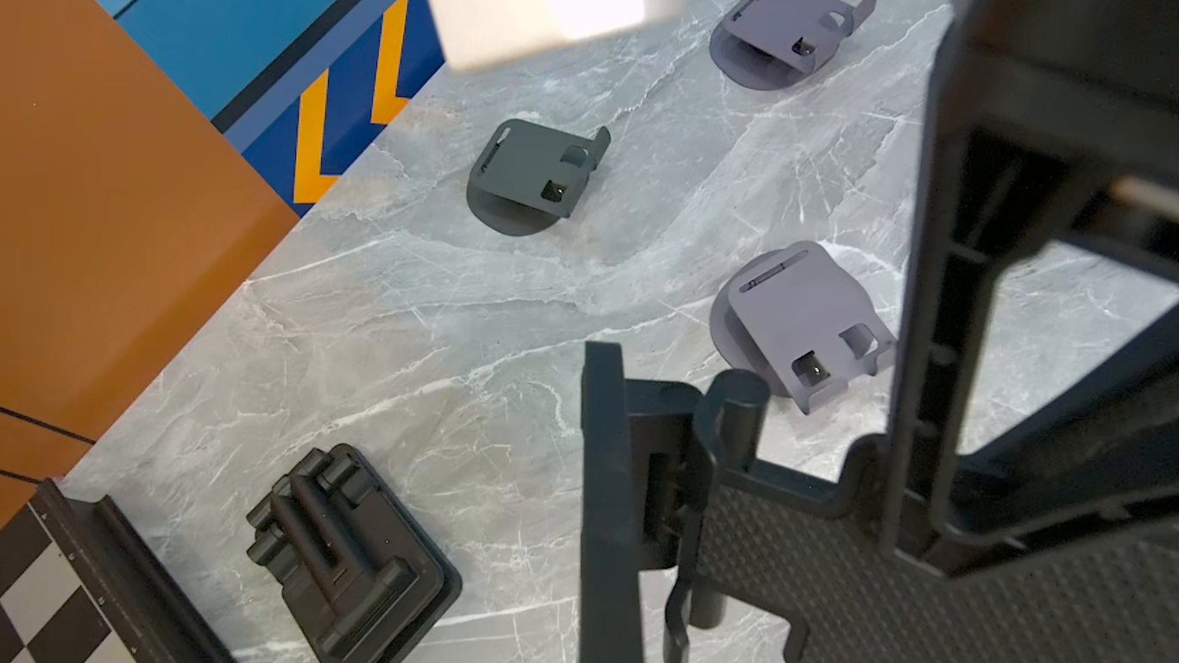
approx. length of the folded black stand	4 inches.
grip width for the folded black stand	3 inches.
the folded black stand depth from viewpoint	11 inches.
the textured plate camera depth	4 inches.
